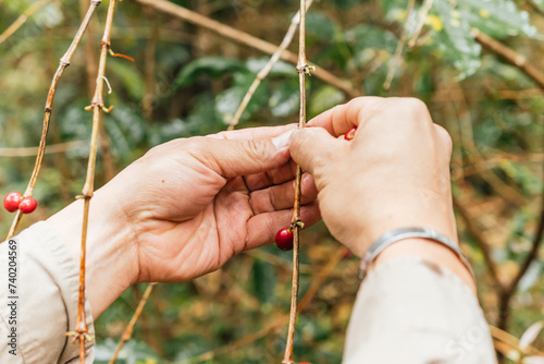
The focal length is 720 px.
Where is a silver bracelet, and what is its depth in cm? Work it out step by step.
Pixel: (407, 234)
Opposite edges: (367, 251), (454, 242)
Apparent size = √((454 − 367)² + (251 − 242)²) = 87 px
Actual size ≈ 5.3 cm
Distance = focal length × actual size ÷ apparent size = 720 × 5.3 ÷ 87 = 43.9 cm
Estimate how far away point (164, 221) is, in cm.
59.6
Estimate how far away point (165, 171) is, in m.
0.569
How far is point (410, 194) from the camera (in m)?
0.446
